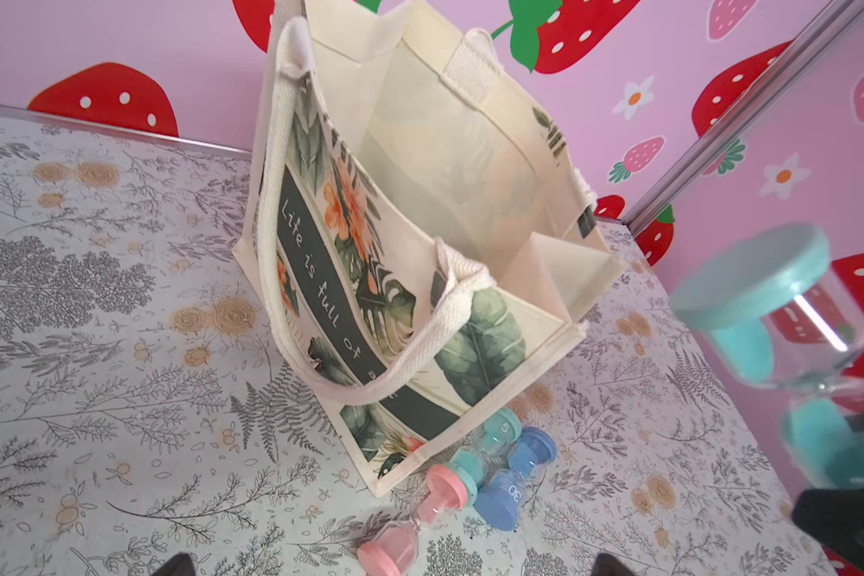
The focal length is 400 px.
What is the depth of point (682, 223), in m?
0.754
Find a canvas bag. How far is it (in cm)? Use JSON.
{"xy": [430, 263], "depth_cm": 19.9}
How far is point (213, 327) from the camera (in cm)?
39.4
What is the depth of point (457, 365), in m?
0.243
